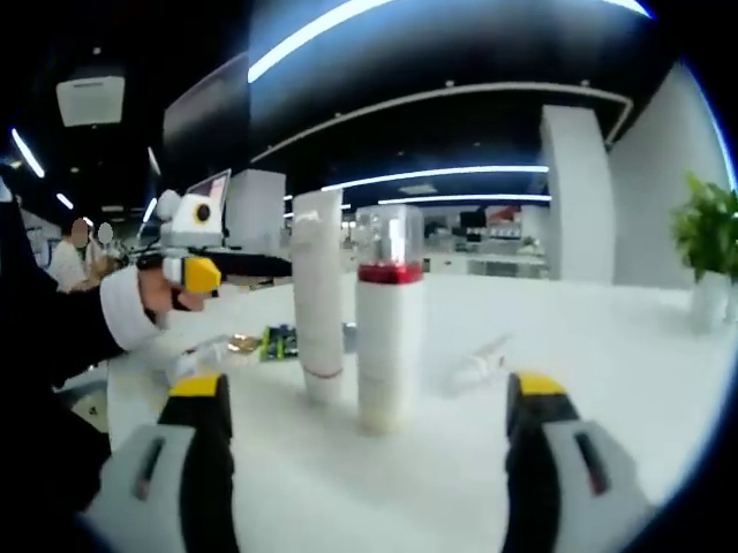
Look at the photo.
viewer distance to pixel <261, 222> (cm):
447.5
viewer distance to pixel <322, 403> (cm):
20.7
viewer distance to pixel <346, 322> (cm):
45.3
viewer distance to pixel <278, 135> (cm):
325.8
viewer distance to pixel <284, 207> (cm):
518.0
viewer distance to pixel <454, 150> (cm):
368.1
